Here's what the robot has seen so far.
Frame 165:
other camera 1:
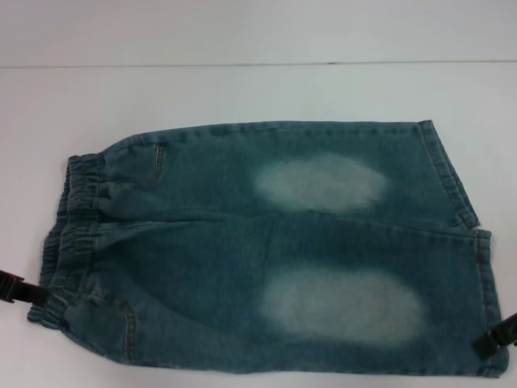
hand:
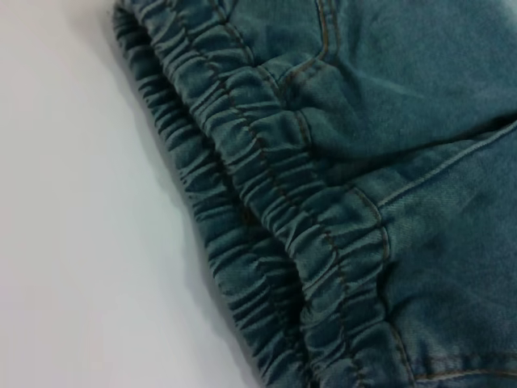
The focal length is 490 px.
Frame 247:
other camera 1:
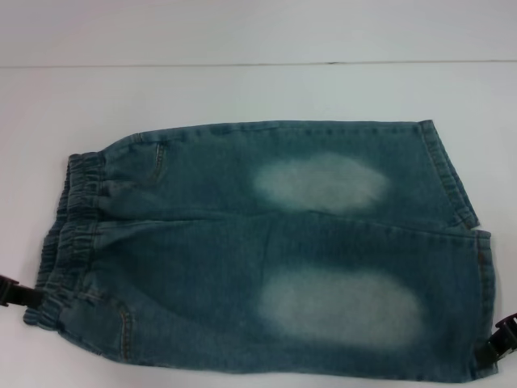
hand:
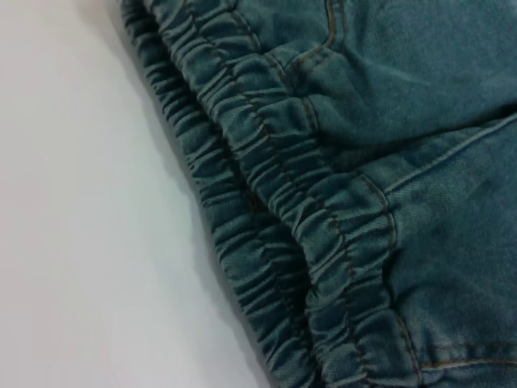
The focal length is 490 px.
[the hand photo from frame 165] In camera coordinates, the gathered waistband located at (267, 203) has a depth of 8in.
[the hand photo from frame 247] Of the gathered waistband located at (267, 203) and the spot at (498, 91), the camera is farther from the spot at (498, 91).
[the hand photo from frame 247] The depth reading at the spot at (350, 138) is 9in.
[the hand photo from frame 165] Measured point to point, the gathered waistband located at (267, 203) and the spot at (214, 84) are 2in apart.
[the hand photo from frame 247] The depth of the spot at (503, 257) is 9in.
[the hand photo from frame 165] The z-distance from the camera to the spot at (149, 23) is 8in.
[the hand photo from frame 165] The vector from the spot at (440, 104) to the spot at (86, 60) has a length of 7in.
